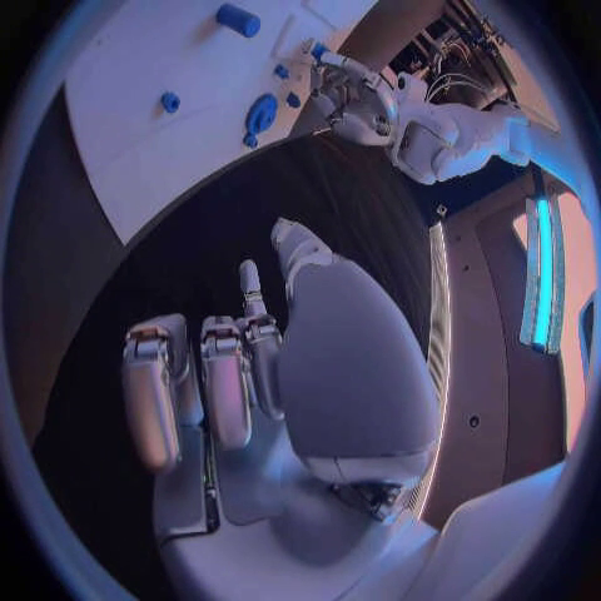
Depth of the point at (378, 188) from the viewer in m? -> 1.33
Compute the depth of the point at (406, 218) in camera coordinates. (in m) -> 1.58
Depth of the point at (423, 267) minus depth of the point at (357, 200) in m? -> 0.57
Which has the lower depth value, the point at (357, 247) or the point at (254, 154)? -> point at (254, 154)
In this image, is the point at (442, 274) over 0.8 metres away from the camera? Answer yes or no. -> yes
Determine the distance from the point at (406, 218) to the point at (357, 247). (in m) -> 1.11
